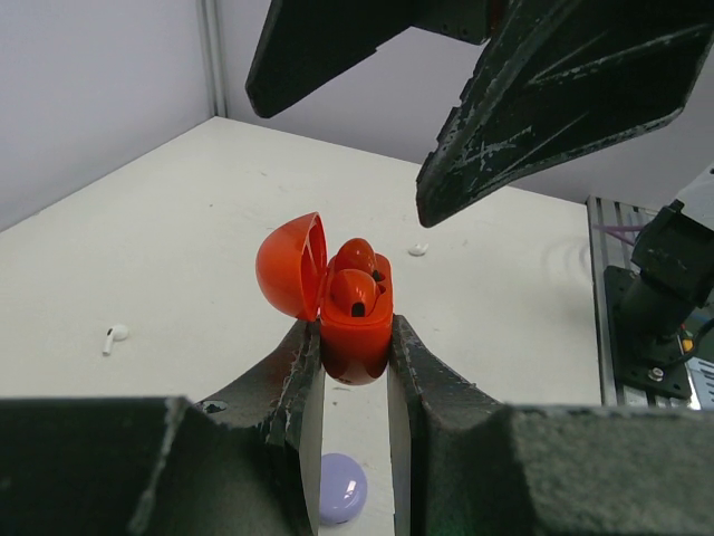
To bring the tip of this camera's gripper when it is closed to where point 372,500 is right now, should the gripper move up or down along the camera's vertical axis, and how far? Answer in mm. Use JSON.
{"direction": "down", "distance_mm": 154}

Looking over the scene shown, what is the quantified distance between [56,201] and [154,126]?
0.21 meters

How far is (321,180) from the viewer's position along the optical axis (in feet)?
2.29

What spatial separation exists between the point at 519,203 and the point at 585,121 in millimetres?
613

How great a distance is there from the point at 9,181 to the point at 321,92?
1.629 ft

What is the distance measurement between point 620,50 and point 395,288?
0.42m

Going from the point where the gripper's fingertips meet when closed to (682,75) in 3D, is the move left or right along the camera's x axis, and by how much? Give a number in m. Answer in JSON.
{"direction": "right", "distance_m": 0.083}

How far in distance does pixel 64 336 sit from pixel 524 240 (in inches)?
22.25

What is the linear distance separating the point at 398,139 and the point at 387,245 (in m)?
0.30

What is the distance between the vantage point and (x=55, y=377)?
384 millimetres

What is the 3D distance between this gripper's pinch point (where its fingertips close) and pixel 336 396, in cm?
26.4

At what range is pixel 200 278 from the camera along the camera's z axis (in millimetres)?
499

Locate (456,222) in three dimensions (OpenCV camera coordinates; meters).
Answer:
(0.144, -0.072, 0.635)

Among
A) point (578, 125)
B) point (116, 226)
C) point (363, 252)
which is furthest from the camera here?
point (116, 226)

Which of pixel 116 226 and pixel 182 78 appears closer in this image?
pixel 116 226

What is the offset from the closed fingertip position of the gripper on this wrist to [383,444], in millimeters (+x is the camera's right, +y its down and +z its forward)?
(21, 126, 214)

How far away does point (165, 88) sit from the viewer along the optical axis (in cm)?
74.4

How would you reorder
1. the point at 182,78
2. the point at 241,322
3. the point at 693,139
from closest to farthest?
1. the point at 241,322
2. the point at 693,139
3. the point at 182,78

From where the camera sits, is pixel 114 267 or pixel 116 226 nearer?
pixel 114 267

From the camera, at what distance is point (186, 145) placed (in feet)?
2.46

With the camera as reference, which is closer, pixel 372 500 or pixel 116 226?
pixel 372 500

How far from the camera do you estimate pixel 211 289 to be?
0.49 m

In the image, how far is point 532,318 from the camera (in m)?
0.49

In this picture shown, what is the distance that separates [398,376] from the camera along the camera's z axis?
9.5cm

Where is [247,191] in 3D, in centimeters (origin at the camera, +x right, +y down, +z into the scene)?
(-16.4, -12.0, 65.1)

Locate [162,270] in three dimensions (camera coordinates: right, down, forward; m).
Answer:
(-0.225, -0.002, 0.503)

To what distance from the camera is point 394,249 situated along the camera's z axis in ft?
1.88
